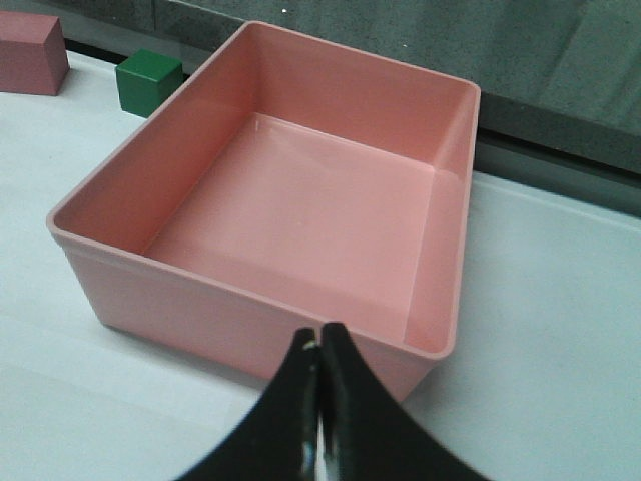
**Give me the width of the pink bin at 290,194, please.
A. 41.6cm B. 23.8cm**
B

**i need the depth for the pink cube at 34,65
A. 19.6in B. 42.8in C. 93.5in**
A

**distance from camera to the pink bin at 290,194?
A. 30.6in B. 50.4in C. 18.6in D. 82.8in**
C

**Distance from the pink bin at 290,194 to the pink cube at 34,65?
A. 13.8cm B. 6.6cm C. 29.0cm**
C

